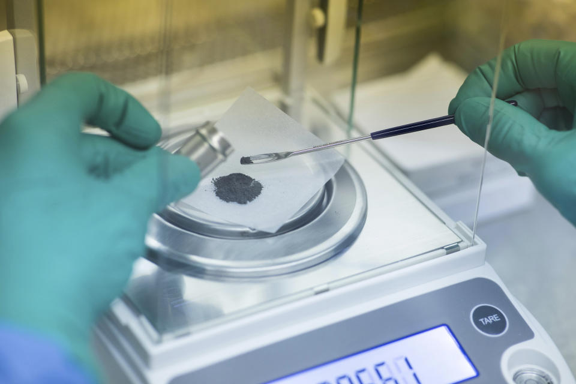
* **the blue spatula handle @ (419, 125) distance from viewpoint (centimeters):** 59
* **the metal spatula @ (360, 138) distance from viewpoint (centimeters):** 58
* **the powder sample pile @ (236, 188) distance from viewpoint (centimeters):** 57
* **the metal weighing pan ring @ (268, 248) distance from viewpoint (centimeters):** 55
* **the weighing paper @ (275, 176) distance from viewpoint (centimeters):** 59
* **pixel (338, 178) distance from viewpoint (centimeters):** 60
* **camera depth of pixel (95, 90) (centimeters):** 53
